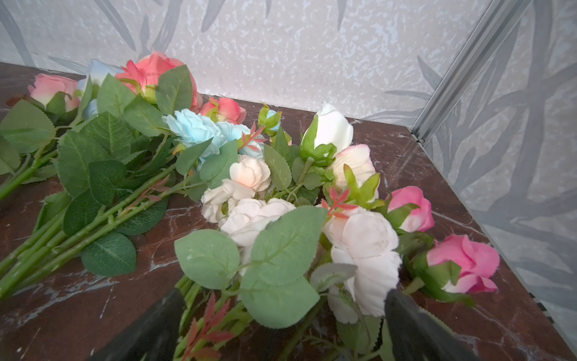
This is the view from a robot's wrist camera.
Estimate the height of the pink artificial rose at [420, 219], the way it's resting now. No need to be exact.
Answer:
Around 5 cm
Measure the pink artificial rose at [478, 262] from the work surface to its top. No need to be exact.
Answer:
Around 5 cm
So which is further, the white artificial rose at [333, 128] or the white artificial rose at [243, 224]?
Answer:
The white artificial rose at [333, 128]
